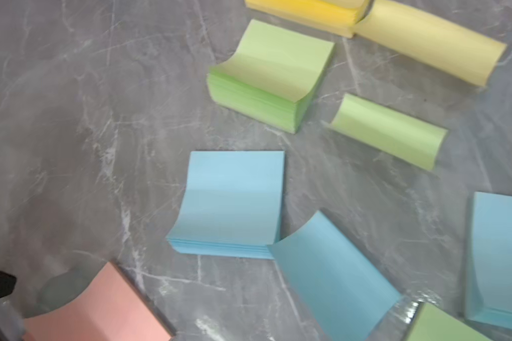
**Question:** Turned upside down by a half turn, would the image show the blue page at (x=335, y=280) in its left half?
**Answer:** yes

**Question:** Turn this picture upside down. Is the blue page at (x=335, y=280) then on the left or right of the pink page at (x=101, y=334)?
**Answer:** left

